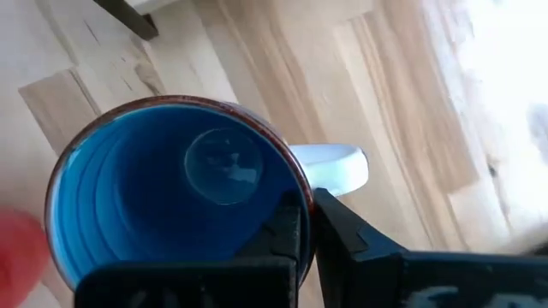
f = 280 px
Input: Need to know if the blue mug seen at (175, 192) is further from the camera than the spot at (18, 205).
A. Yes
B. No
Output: B.
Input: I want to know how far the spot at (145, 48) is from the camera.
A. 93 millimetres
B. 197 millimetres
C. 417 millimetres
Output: B.
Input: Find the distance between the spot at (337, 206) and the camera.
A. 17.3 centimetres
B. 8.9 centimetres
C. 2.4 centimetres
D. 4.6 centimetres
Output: B.
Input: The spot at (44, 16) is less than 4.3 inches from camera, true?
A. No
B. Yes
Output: A.
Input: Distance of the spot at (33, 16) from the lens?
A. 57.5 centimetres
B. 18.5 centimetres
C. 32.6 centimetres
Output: B.
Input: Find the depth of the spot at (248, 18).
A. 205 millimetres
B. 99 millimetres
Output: A.
